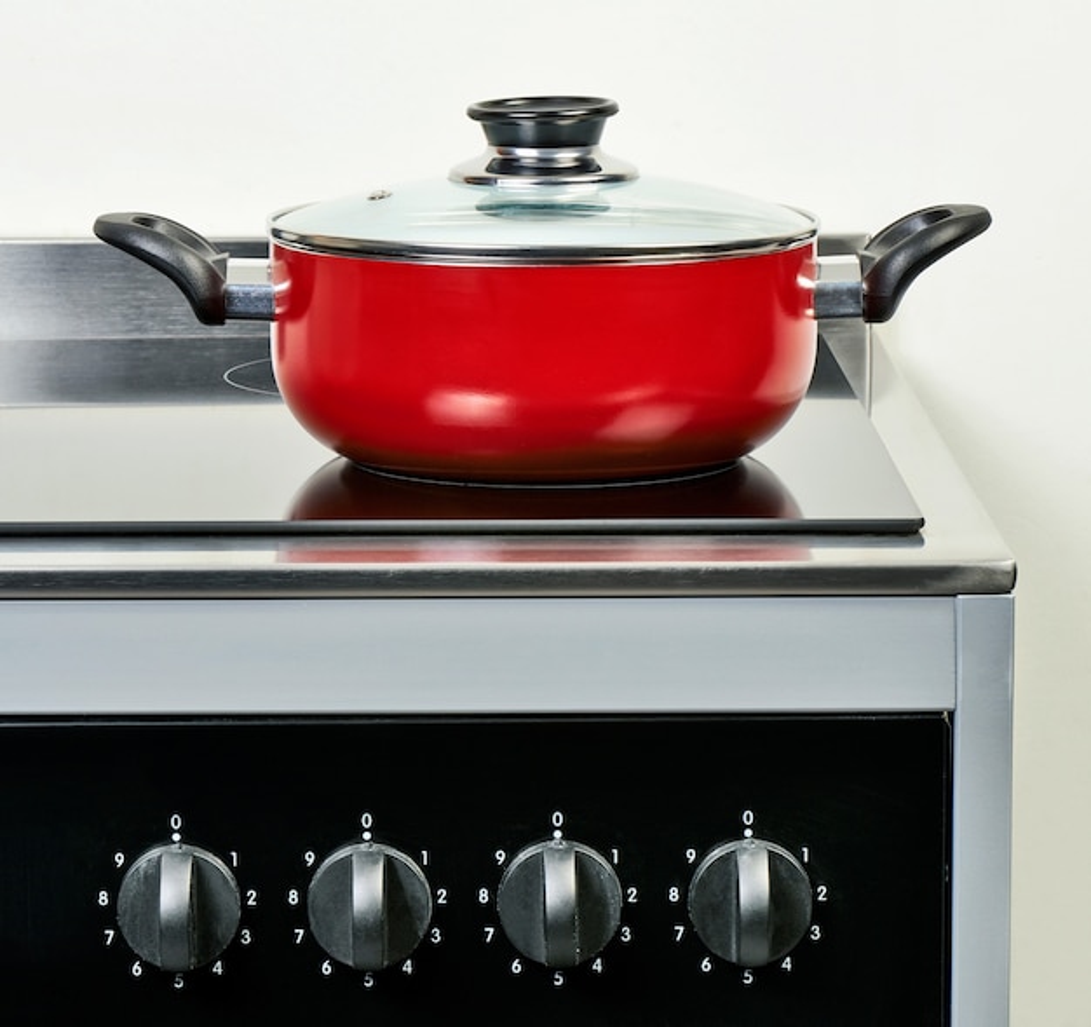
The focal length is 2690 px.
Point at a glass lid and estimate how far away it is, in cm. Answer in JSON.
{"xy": [542, 201], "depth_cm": 105.0}
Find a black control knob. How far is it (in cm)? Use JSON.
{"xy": [178, 907], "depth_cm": 94.1}
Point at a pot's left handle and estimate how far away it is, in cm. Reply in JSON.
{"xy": [187, 265], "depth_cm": 104.8}
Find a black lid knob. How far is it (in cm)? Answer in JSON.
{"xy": [544, 121], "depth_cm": 106.8}
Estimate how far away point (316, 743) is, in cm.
96.3
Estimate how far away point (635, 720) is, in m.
0.961
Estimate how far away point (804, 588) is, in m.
0.948
